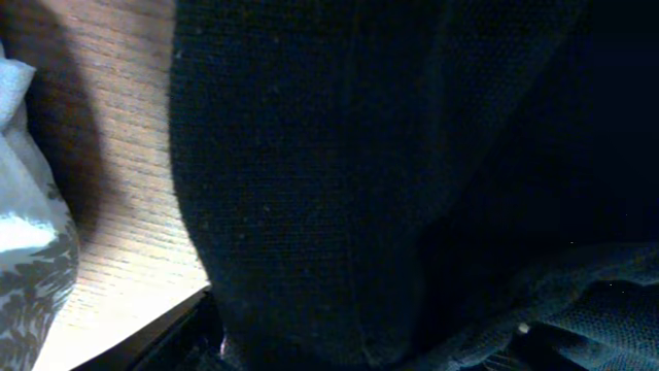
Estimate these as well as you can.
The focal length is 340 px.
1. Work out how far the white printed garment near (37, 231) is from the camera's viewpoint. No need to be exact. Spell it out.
Seven centimetres.
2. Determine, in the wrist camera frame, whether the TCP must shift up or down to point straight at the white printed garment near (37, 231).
Up.
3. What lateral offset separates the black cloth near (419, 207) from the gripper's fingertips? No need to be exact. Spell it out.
Two centimetres to the right.
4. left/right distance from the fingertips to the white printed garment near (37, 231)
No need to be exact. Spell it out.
Six centimetres to the left.
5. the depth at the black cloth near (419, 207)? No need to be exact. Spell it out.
Seven centimetres.
